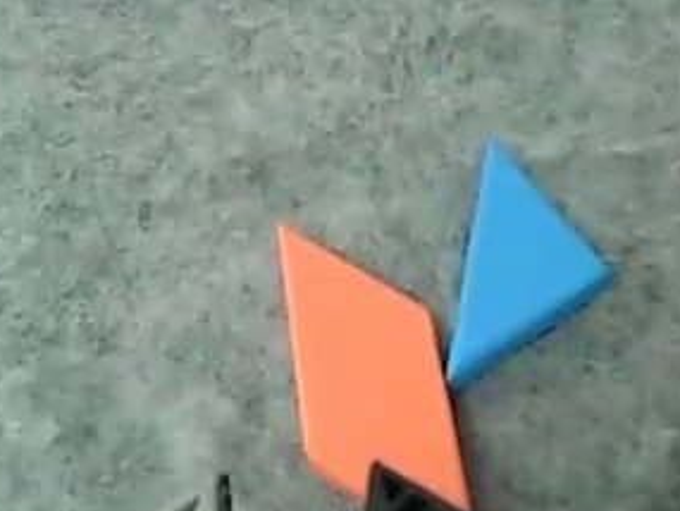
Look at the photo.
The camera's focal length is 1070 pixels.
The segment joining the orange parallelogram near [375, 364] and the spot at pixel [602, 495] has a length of 4.3 cm.
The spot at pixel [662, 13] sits 22.2 cm from the camera.
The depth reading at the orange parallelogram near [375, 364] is 18.3 cm.
